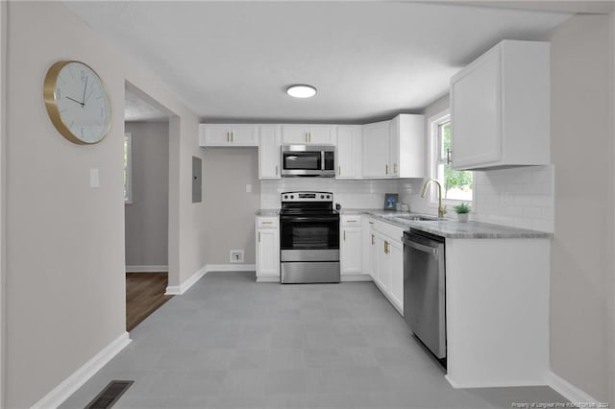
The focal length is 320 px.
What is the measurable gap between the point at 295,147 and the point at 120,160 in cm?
238

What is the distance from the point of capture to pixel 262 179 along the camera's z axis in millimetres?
4535

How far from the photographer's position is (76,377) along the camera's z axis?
1.90 metres

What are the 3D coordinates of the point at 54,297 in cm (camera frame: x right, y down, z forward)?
(-139, 51, 175)

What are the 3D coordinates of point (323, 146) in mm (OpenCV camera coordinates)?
(221, -812, 4438)

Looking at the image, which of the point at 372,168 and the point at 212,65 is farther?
the point at 372,168

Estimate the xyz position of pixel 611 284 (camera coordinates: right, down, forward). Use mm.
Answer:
(1521, 401, 1589)

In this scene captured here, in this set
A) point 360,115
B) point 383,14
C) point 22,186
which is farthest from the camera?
point 360,115

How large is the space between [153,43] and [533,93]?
8.49ft

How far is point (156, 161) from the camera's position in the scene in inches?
189

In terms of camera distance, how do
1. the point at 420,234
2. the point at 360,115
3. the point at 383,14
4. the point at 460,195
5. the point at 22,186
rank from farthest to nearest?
1. the point at 360,115
2. the point at 460,195
3. the point at 420,234
4. the point at 383,14
5. the point at 22,186

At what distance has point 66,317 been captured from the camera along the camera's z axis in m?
1.84

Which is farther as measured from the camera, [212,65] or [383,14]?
[212,65]

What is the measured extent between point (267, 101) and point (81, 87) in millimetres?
1990

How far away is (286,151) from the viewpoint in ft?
14.5

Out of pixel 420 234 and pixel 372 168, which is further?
pixel 372 168

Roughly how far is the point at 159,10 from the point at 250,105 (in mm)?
1938

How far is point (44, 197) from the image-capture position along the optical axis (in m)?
1.68

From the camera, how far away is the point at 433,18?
1959 millimetres

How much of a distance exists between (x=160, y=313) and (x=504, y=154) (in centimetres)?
322

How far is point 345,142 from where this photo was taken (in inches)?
178

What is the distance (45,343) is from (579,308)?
2.91 m

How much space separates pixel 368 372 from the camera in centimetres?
207
